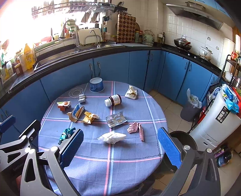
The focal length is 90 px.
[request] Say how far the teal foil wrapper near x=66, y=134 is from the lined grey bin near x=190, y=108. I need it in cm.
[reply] Looks like 129.2 centimeters.
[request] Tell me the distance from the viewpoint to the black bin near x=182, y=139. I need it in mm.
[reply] That's 387 millimeters.
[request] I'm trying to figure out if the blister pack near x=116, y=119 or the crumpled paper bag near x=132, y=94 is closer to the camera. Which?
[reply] The blister pack.
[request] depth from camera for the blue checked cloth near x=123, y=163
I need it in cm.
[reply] That's 23.7 centimeters.
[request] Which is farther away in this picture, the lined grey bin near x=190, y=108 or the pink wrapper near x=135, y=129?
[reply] The lined grey bin, it's more distant.
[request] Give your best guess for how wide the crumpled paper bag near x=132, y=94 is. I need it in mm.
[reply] Somewhere near 57 millimeters.
